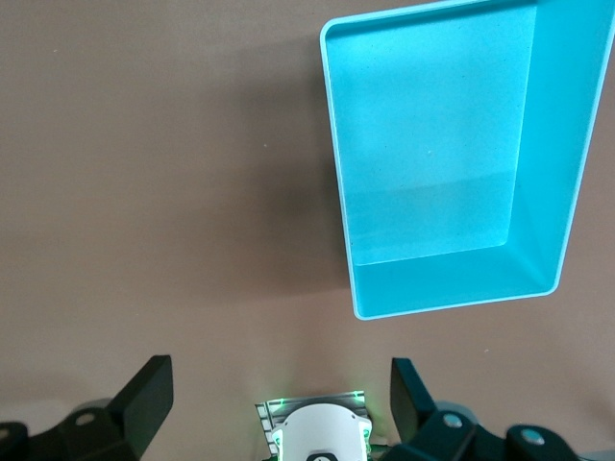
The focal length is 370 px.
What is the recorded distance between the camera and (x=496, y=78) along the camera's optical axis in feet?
1.346

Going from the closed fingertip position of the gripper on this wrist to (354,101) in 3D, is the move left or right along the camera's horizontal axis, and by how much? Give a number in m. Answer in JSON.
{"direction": "right", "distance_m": 0.061}

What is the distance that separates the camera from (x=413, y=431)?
11.7 cm

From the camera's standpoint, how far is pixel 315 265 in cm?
52.6

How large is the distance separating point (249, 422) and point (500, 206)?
572 mm

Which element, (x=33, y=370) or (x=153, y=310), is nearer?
(x=153, y=310)

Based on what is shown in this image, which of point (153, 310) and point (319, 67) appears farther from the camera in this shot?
point (153, 310)

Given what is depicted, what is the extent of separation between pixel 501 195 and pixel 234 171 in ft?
1.123

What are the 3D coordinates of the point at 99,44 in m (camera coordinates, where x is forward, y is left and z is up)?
(0.385, 0.220, 0.196)

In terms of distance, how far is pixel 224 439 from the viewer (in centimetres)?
71.8

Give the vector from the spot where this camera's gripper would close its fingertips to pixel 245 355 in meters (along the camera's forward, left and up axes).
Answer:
(0.445, 0.095, -0.144)

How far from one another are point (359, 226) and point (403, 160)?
10.2cm

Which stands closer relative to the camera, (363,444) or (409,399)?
(409,399)

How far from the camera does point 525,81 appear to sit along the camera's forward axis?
41.3 cm

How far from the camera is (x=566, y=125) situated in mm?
366

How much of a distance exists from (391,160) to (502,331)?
36.0 cm

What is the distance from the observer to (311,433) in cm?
62.3

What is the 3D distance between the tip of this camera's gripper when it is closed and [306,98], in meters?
0.329

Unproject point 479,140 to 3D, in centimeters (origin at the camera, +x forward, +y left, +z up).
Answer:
(44.5, -20.5, 11.0)

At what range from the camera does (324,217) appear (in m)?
0.490

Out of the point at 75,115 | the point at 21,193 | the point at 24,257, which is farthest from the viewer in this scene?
the point at 24,257

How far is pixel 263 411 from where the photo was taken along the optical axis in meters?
0.679

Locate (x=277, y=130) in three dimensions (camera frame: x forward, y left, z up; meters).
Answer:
(0.433, 0.038, 0.119)

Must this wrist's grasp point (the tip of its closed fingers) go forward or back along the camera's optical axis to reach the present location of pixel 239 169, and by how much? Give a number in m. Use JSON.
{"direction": "forward", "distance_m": 0.291}

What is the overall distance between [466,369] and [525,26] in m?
0.523

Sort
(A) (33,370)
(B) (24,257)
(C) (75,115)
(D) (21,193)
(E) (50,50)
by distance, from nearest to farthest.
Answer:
(E) (50,50), (C) (75,115), (D) (21,193), (B) (24,257), (A) (33,370)

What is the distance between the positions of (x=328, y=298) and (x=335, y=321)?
1.86 inches
